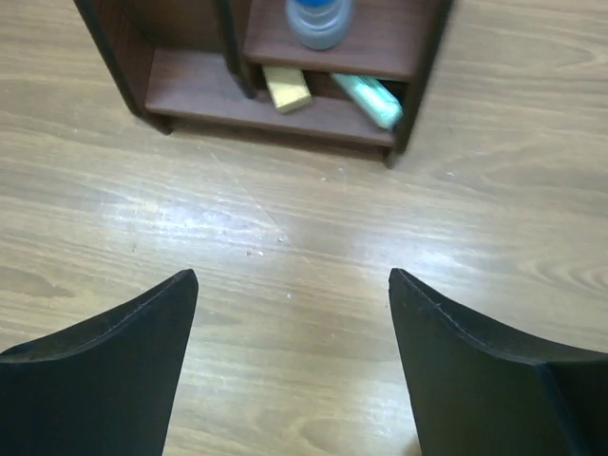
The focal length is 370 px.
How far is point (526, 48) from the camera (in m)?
0.278
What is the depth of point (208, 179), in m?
0.289
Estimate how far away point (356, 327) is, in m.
0.269
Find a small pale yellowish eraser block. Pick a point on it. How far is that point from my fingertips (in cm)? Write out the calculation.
Where the fingertips would meet: at (291, 279), depth ≈ 14.9 cm
Small pale yellowish eraser block: at (286, 83), depth ≈ 23.0 cm
Forward = object depth - fingertip depth = 23.0 - 14.9 = 8.1 cm
Right of the fingertips ≈ -0.6 cm
Down from the fingertips ≈ -11.0 cm
Distance = √(forward² + right² + down²) = √(8.1² + (-0.6)² + (-11.0)²) = 13.7 cm
